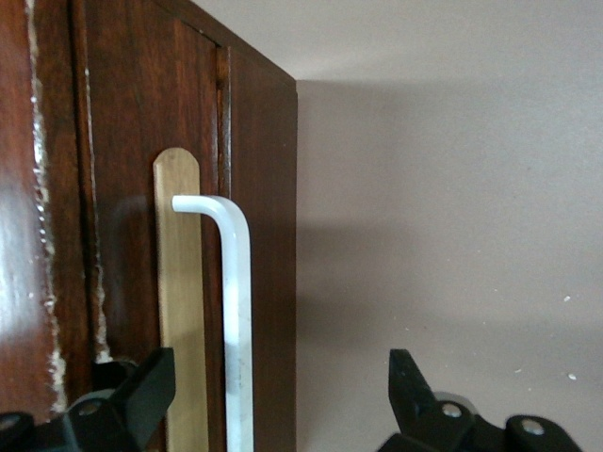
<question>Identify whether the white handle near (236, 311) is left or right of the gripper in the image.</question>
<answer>The lateral correction needed for the white handle near (236, 311) is to the left.</answer>
